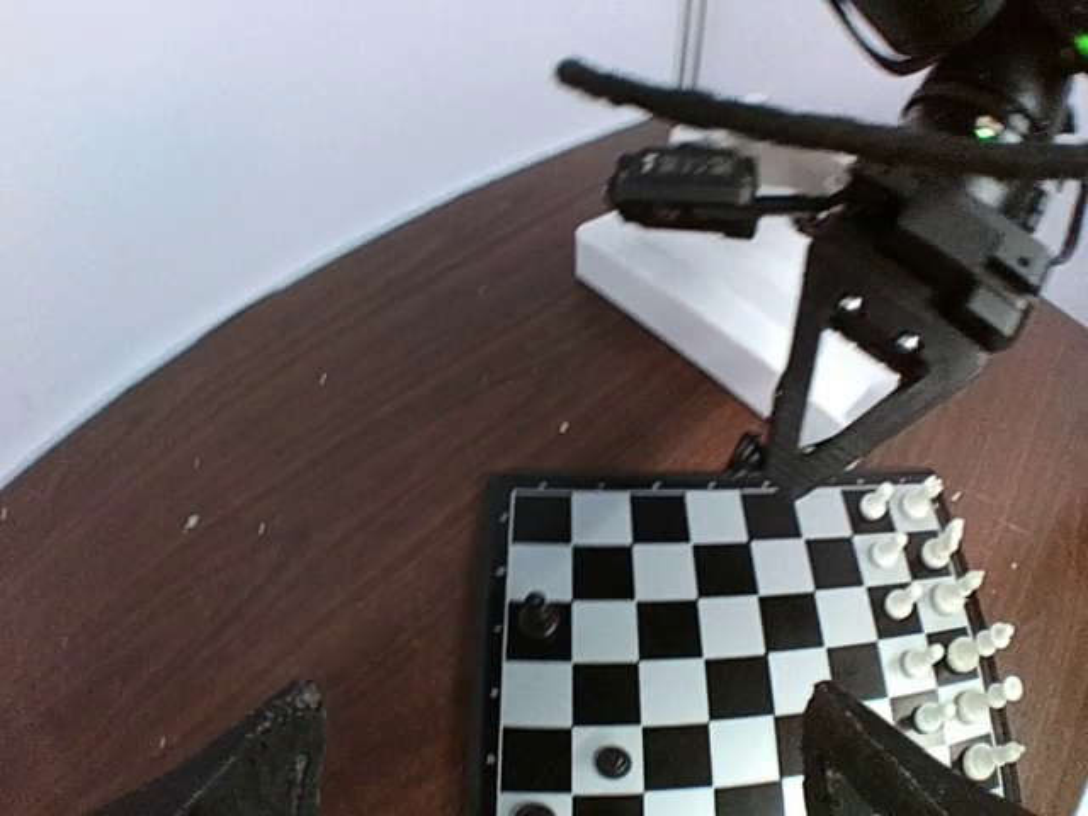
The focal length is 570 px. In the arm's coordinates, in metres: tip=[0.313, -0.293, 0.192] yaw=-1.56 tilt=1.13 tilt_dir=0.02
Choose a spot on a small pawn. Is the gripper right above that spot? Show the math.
Small pawn: at (874, 502)
Where the gripper would land: (569, 786)
Error right in the picture ≈ 0.177 m
Error up in the picture ≈ 0.138 m
Picture right, in the arm's axes = (cos(yaw), sin(yaw)) = (cos(-1.56), sin(-1.56)) = (0.011, -1.000)
Picture up, in the arm's axes = (-sin(yaw), cos(yaw)) = (1.000, 0.011)
Move = error right · picture right + error up · picture up = 0.177 · (0.011, -1.000) + 0.138 · (1.000, 0.011) = (0.140, -0.175) m
Target = tip + move = (0.313, -0.293) + (0.140, -0.175) = (0.453, -0.468) m
Length of the move = √(0.140² + (-0.175)²) = 0.224 m
Lined up (within 0.02 m)? 0.224 ≥ 0.02, so no
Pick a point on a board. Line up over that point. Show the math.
Board: at (708, 595)
Where the gripper would land: (569, 786)
Error right in the picture ≈ 0.070 m
Error up in the picture ≈ 0.092 m
Picture right, in the arm's axes = (cos(yaw), sin(yaw)) = (cos(-1.56), sin(-1.56)) = (0.011, -1.000)
Picture up, in the arm's axes = (-sin(yaw), cos(yaw)) = (1.000, 0.011)
Move = error right · picture right + error up · picture up = 0.070 · (0.011, -1.000) + 0.092 · (1.000, 0.011) = (0.093, -0.069) m
Target = tip + move = (0.313, -0.293) + (0.093, -0.069) = (0.406, -0.362) m
Length of the move = √(0.093² + (-0.069)²) = 0.116 m
Lined up already (within 0.02 m)? 0.116 ≥ 0.02, so no
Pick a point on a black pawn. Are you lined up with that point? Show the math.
Black pawn: at (538, 619)
Where the gripper would land: (569, 786)
Error right in the picture ≈ -0.014 m
Error up in the picture ≈ 0.076 m
Picture right, in the arm's axes = (cos(yaw), sin(yaw)) = (cos(-1.56), sin(-1.56)) = (0.011, -1.000)
Picture up, in the arm's axes = (-sin(yaw), cos(yaw)) = (1.000, 0.011)
Move = error right · picture right + error up · picture up = -0.014 · (0.011, -1.000) + 0.076 · (1.000, 0.011) = (0.076, 0.015) m
Target = tip + move = (0.313, -0.293) + (0.076, 0.015) = (0.389, -0.278) m
Length of the move = √(0.076² + 0.015²) = 0.077 m
Lined up (within 0.02 m)? 0.077 ≥ 0.02, so no
